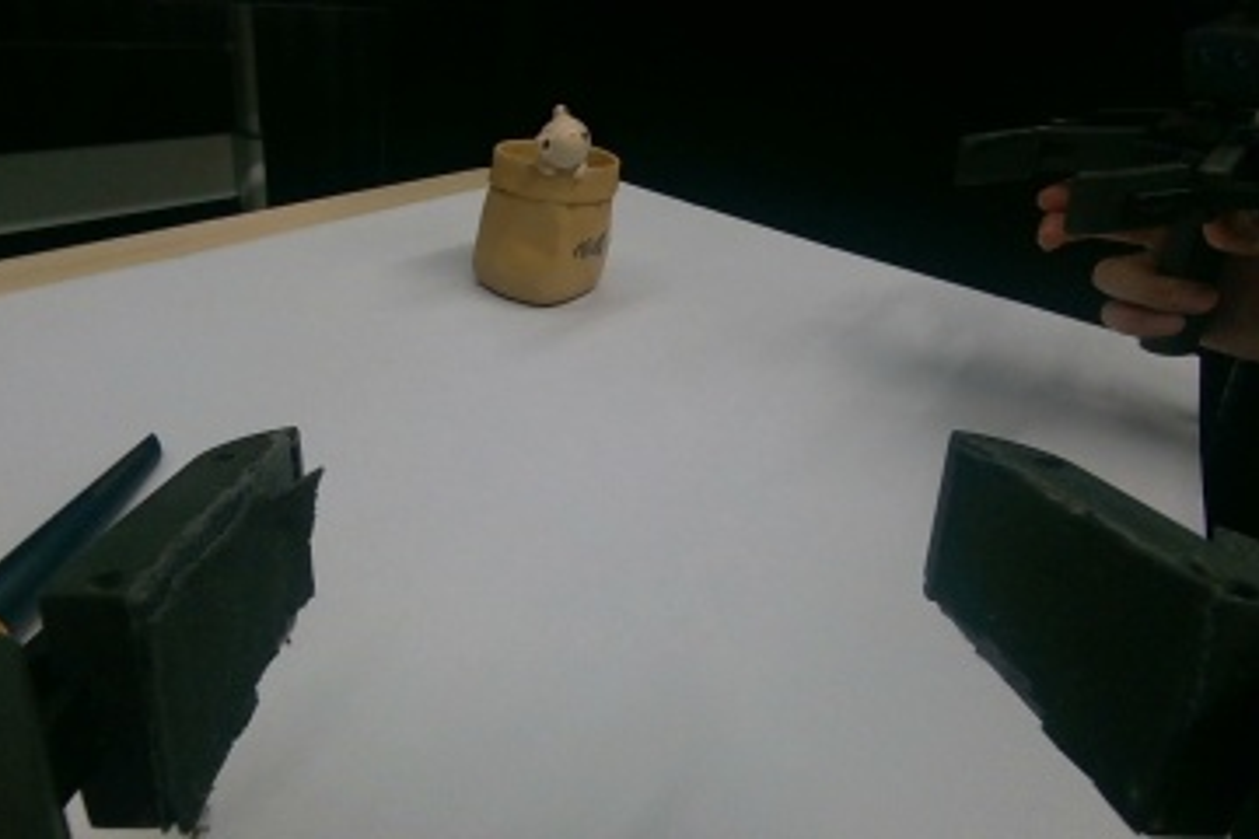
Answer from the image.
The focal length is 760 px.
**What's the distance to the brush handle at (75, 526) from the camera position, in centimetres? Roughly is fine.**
Somewhere near 23 centimetres.

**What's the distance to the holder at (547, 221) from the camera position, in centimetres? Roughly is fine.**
Somewhere near 41 centimetres.

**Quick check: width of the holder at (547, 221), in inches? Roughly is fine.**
3 inches or so.

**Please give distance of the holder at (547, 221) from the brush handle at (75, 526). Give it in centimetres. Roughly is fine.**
The distance is about 27 centimetres.

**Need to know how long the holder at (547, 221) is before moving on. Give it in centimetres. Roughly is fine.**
I'd guess 10 centimetres.

